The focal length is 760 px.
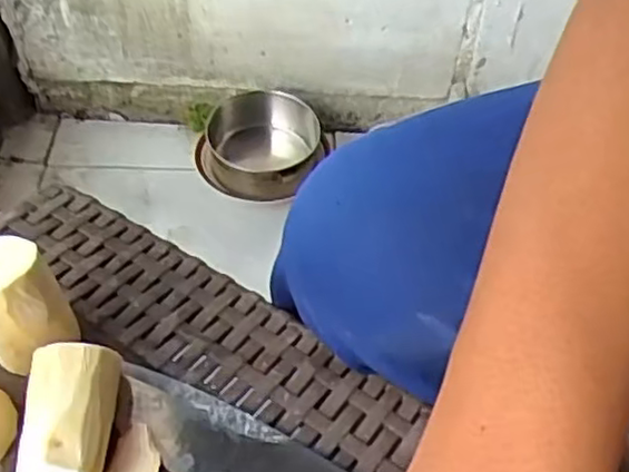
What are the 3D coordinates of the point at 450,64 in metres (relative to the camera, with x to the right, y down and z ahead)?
(0.186, -0.236, 1.048)

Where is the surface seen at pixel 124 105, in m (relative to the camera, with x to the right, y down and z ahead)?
(-0.273, -0.188, 1.097)

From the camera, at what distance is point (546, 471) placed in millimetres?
173

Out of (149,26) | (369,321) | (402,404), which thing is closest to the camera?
(369,321)

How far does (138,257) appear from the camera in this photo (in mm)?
378

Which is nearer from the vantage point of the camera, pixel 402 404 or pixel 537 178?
pixel 537 178

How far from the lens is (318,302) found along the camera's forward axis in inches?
12.02

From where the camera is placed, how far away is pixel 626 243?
0.632 feet

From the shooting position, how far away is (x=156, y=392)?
1.068ft

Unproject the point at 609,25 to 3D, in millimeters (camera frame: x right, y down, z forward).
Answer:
(84, -60, 219)

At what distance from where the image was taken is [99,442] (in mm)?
290

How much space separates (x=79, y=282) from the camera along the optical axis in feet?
1.21

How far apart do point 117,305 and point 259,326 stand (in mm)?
68

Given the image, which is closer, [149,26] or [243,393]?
[243,393]

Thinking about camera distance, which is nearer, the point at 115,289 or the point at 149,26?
the point at 115,289

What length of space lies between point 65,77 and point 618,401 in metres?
1.01

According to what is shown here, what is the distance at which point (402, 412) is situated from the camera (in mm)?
331

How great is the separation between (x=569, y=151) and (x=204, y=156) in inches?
31.52

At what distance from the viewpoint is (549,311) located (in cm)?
19.0

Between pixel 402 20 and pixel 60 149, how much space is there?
49.5 centimetres

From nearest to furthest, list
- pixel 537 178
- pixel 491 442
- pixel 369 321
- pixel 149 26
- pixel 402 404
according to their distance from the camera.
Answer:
pixel 491 442 < pixel 537 178 < pixel 369 321 < pixel 402 404 < pixel 149 26

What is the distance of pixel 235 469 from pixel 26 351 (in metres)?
0.10
